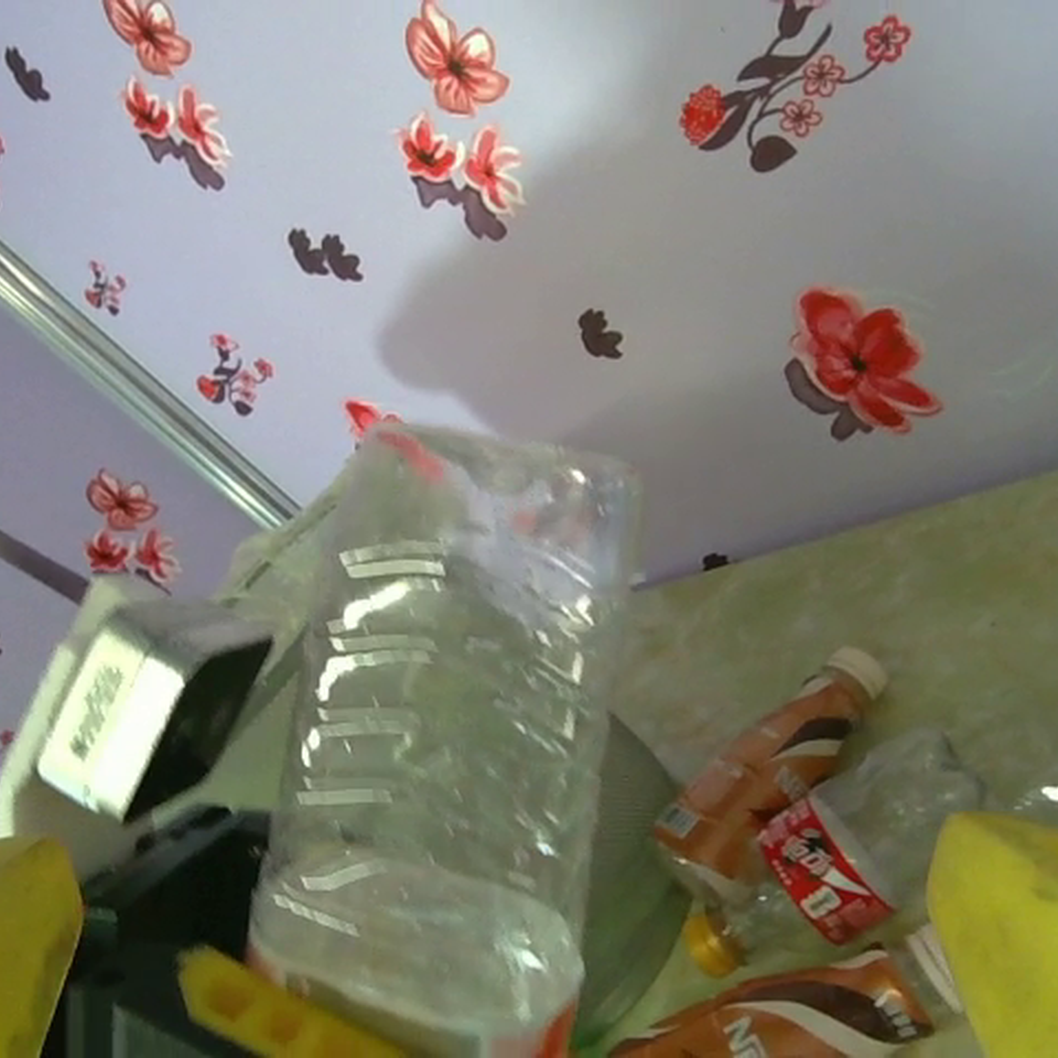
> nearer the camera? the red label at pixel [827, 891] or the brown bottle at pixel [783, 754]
red label
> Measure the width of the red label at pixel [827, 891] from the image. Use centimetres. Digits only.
3.1
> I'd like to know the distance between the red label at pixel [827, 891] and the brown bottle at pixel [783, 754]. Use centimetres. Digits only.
9.0
